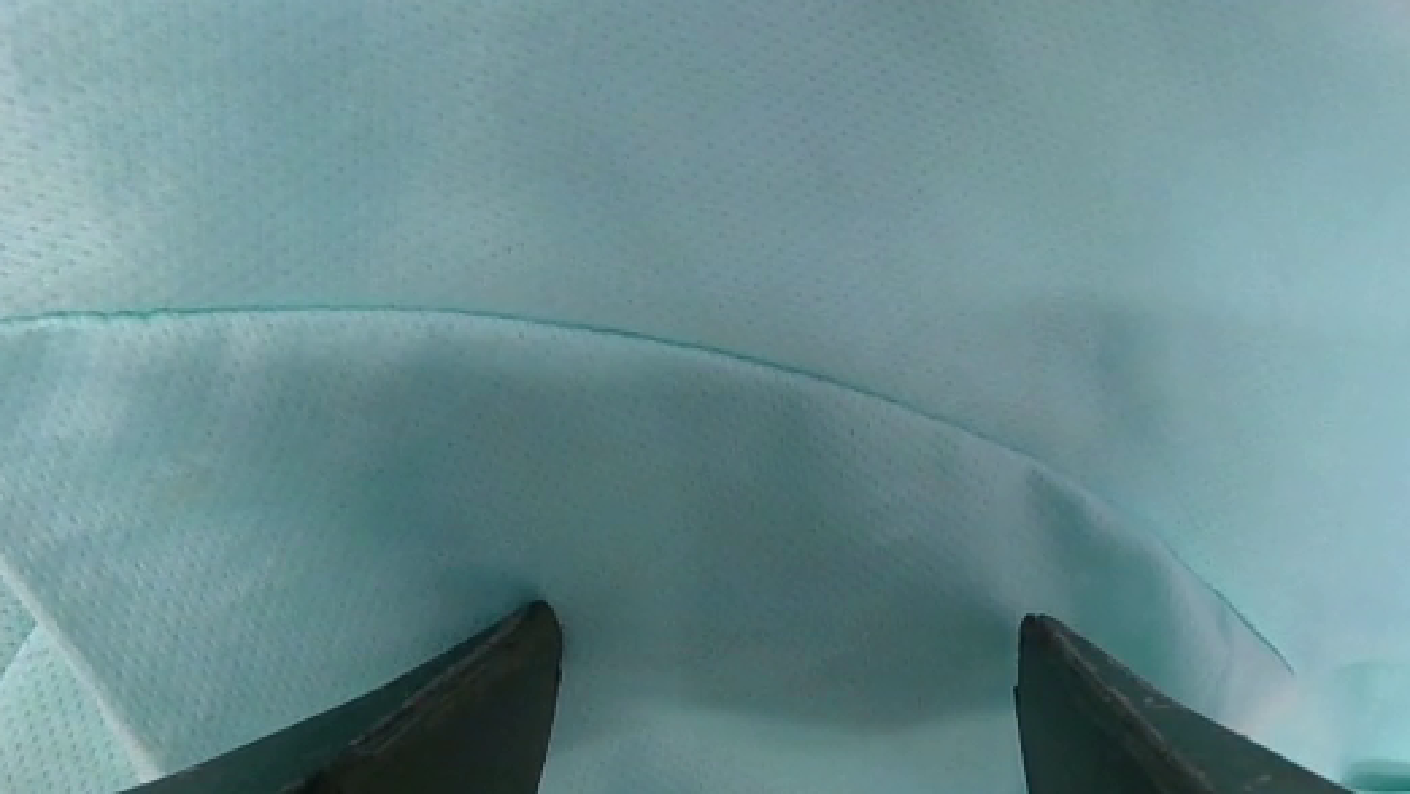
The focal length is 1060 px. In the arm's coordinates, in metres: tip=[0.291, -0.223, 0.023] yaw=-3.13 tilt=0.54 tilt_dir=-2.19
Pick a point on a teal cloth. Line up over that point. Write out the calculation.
Teal cloth: at (800, 266)
Where the gripper would land: (766, 610)
Error right in the image ≈ 0.007 m
Error up in the image ≈ 0.050 m
Image right, in the arm's axes = (cos(yaw), sin(yaw)) = (cos(-3.13), sin(-3.13)) = (-1.000, -0.012)
Image up, in the arm's axes = (-sin(yaw), cos(yaw)) = (0.012, -1.000)
Move = error right × image right + error up × image up = 0.007 × (-1.000, -0.012) + 0.050 × (0.012, -1.000) = (-0.006, -0.050) m
New position = tip + move = (0.291, -0.223) + (-0.006, -0.050) = (0.285, -0.273) m
Length of the move = √((-0.006)² + (-0.050)²) = 0.050 m
Lined up already (within 0.02 m)? 0.050 ≥ 0.02, so no
